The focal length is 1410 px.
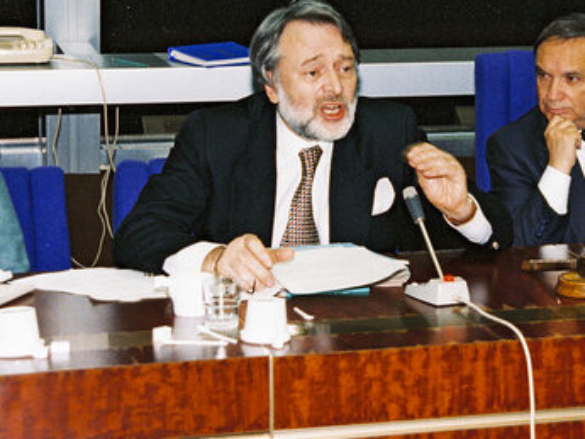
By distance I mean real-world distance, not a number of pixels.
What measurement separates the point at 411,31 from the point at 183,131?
7.13ft

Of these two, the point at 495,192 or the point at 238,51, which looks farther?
the point at 238,51

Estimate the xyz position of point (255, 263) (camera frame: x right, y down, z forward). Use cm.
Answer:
(-6, 7, 230)

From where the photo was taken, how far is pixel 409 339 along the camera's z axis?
2.01 meters

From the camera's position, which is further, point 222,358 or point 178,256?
point 178,256

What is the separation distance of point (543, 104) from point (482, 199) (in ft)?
1.69

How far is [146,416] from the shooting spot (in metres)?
1.92

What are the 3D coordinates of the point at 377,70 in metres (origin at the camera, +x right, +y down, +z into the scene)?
(0.23, -0.41, 3.87)

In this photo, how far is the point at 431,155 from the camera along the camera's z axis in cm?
263

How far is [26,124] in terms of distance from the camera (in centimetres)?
447

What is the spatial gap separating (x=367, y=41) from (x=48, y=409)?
3.01 m

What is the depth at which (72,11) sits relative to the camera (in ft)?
13.5

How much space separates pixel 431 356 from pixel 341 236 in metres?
0.89

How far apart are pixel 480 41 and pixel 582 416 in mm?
3070

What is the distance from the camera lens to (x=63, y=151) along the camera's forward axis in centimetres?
424

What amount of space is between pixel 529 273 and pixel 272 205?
632 millimetres

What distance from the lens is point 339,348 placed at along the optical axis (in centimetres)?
198

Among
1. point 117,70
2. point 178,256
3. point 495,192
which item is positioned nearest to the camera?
point 178,256

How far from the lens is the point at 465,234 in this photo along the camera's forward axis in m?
2.70

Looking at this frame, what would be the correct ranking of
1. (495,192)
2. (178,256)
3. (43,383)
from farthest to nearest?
(495,192) → (178,256) → (43,383)

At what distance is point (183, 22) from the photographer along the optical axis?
4.72m

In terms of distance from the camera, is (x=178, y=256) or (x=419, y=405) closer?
(x=419, y=405)

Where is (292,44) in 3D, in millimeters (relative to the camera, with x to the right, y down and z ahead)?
(0, -351, 2831)
